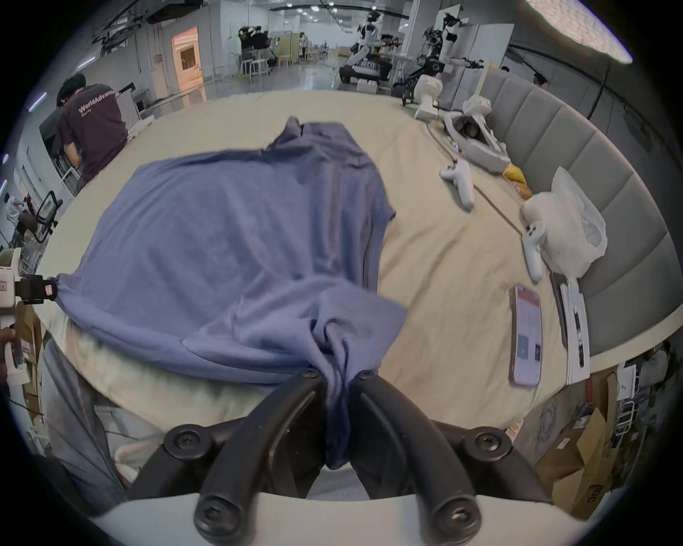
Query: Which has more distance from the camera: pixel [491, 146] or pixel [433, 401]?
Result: Pixel [491, 146].
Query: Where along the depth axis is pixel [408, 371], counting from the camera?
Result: 0.194 metres.
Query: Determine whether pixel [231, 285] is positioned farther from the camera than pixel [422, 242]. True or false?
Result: False.
